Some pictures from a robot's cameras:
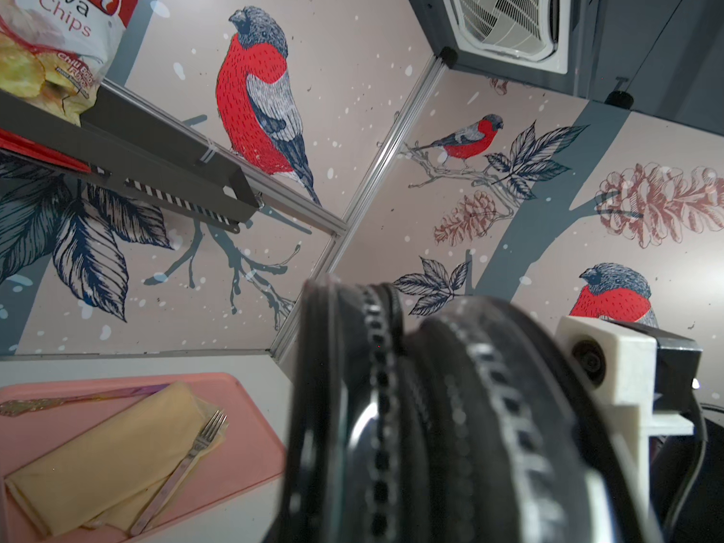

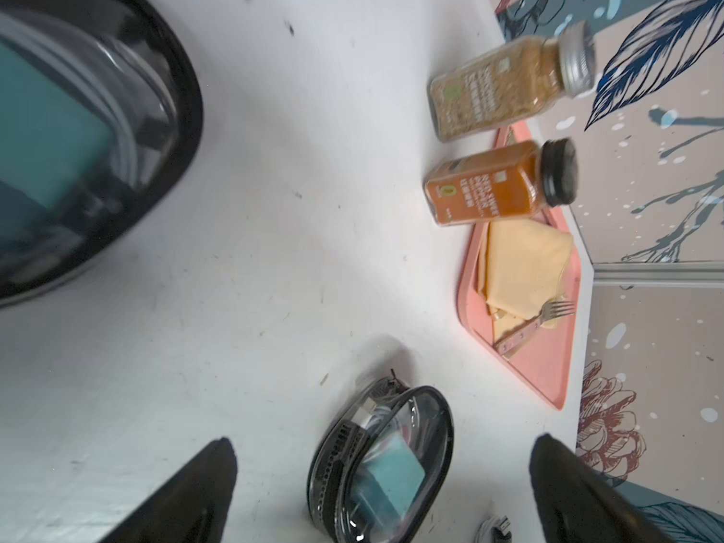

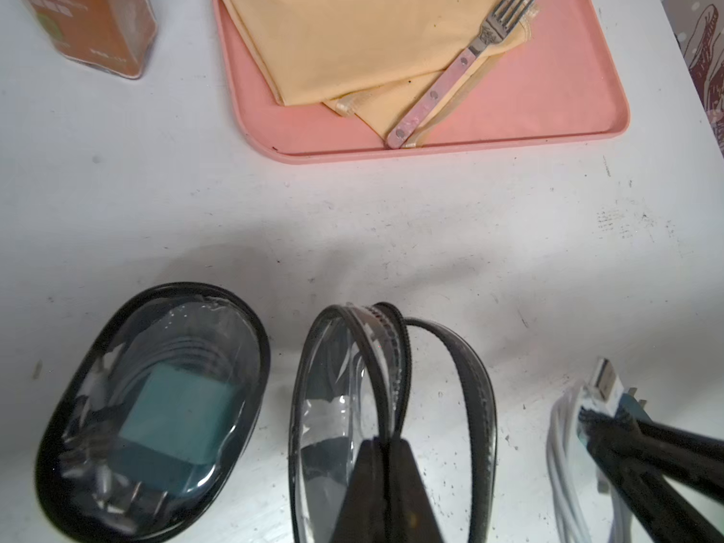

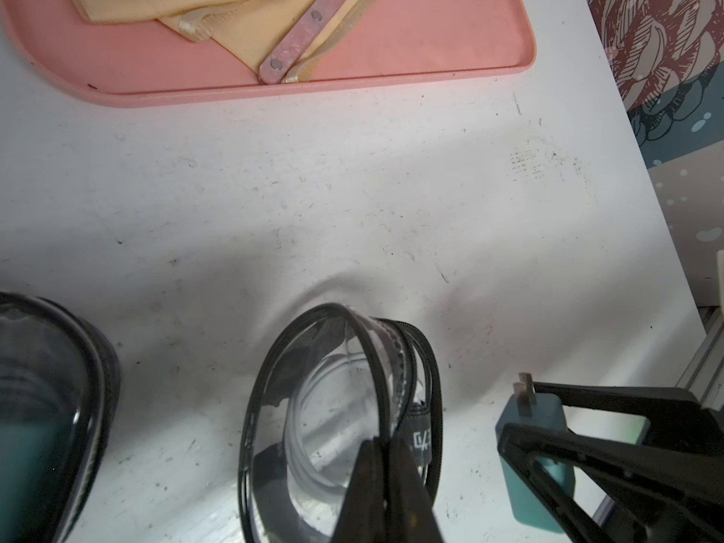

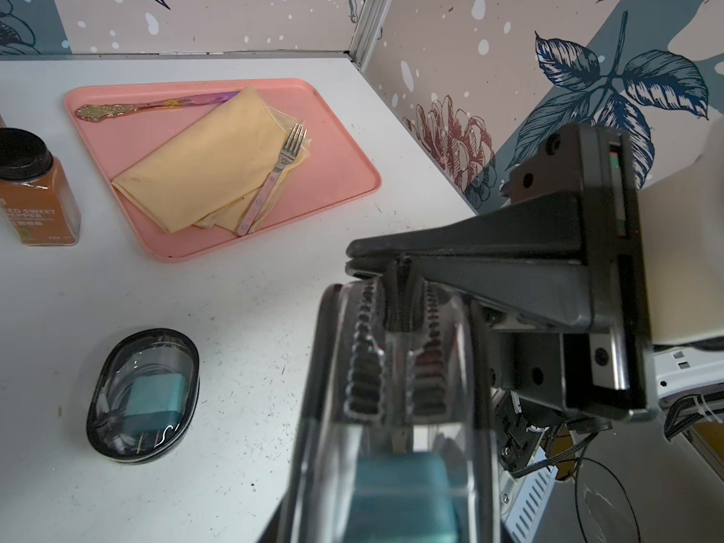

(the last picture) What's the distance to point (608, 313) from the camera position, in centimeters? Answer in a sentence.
The depth is 10.1 cm.
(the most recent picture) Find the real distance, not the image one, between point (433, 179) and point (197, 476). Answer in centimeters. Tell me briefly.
Just about 59.8 cm.
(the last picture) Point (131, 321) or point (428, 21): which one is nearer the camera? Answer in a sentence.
Point (131, 321) is closer.
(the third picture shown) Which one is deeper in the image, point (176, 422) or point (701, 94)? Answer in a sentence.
Point (701, 94) is further.
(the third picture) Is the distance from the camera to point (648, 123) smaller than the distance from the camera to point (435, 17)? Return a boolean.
false
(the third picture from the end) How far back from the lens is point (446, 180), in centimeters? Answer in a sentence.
The camera is 25.4 cm from point (446, 180).
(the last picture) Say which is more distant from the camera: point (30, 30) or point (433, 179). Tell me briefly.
point (433, 179)
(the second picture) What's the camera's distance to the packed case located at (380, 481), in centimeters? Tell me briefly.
Roughly 19.3 cm from the viewpoint.
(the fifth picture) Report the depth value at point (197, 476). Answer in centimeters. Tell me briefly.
Approximately 30.7 cm.
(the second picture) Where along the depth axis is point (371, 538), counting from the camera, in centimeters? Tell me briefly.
17.9 cm.
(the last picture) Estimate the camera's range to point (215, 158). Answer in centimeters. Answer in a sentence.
I'd say 47.1 cm.
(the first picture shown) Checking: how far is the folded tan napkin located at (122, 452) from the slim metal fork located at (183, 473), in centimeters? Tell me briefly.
~8.5 cm
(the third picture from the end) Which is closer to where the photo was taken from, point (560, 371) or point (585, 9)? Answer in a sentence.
Point (560, 371) sits closer.
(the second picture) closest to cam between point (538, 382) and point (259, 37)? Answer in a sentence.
Point (259, 37) is closest.
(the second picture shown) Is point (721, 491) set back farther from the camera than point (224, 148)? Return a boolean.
true
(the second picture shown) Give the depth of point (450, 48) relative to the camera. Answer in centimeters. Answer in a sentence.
That's 30.1 cm.
